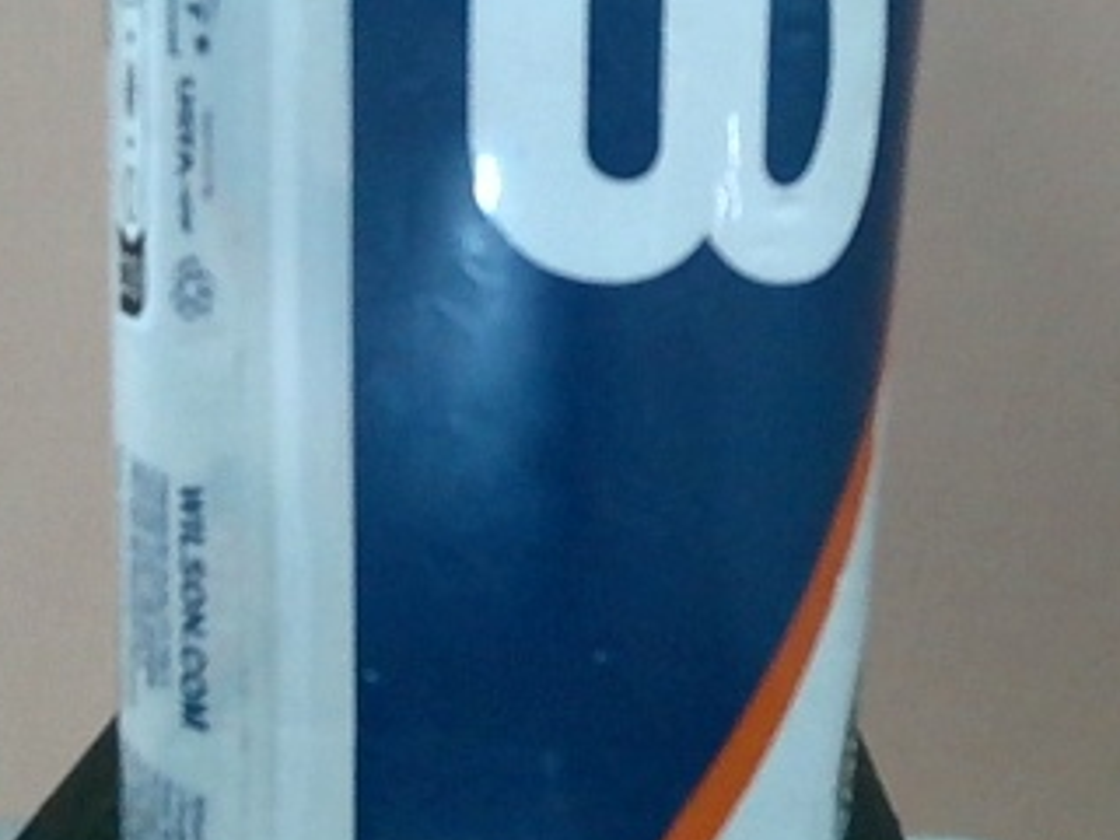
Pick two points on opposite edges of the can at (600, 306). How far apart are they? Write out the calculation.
Actual span ~ 5.8 cm
Opposite edges: (113, 306), (890, 306)
Apparent span = 890 - 113 = 777 px
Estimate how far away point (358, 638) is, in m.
0.09
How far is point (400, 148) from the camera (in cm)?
8.7
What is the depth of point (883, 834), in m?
0.12
